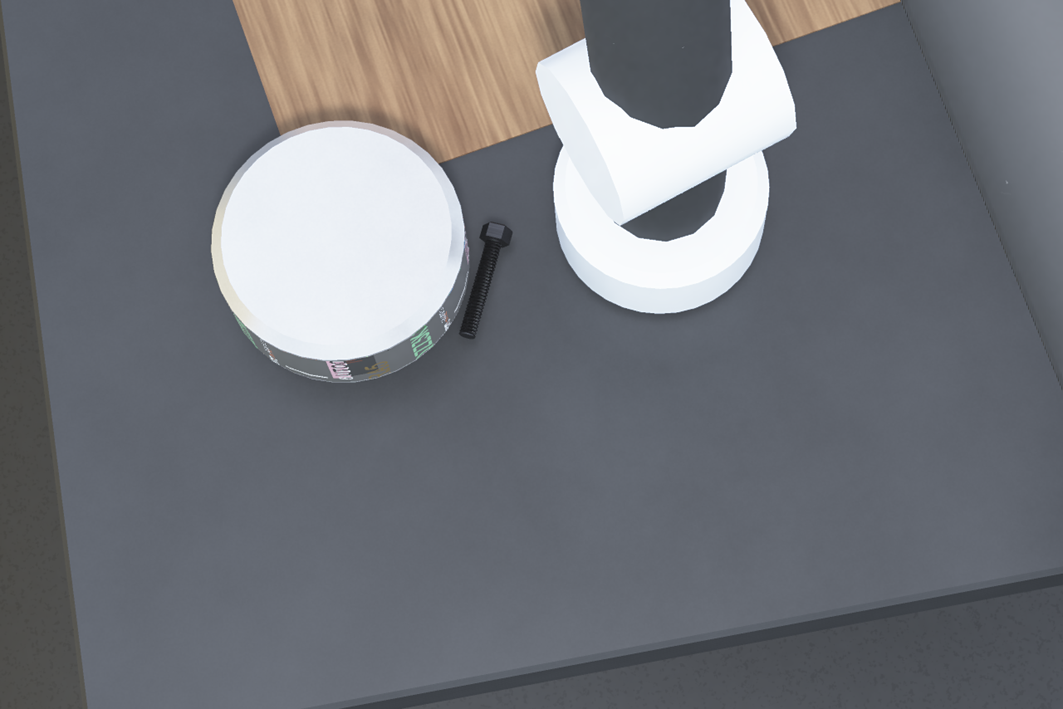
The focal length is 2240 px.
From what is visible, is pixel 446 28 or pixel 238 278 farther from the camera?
pixel 446 28

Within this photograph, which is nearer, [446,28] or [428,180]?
[428,180]

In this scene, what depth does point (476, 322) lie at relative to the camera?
76.4cm

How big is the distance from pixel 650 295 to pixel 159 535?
18.4cm

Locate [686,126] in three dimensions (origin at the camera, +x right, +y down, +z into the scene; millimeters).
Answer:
(45, -67, 654)

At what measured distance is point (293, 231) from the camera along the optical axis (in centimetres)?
74.4

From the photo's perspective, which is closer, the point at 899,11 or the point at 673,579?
the point at 673,579

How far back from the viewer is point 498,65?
797mm

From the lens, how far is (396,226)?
0.743 metres

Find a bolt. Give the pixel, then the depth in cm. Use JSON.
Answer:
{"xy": [484, 275], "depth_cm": 76.8}

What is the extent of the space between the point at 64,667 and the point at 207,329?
2.337 feet

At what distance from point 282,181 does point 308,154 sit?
0.013 metres

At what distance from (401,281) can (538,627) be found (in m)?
0.123

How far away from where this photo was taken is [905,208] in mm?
776

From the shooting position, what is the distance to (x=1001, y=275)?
2.519 feet

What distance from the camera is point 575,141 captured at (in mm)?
678

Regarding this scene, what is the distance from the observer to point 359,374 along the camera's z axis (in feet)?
2.471

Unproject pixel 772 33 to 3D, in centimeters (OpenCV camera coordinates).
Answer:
(8.6, -11.4, 79.6)
